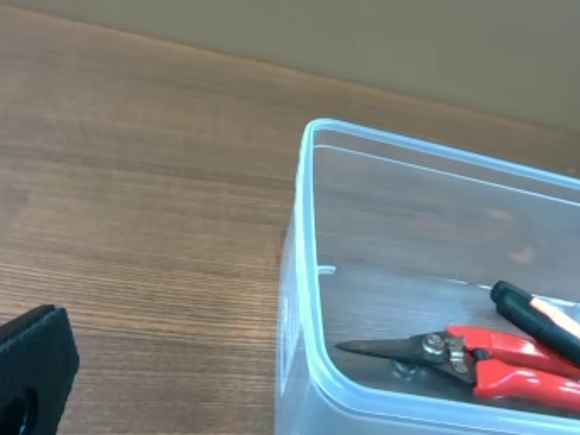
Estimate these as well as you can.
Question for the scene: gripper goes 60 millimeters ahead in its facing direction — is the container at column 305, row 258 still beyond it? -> yes
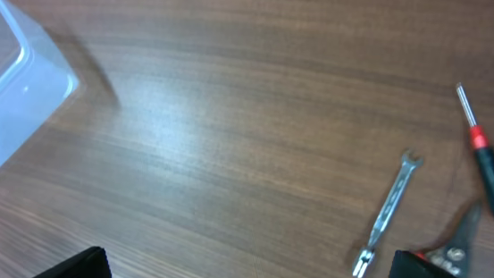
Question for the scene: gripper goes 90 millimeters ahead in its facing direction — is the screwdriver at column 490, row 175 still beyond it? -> yes
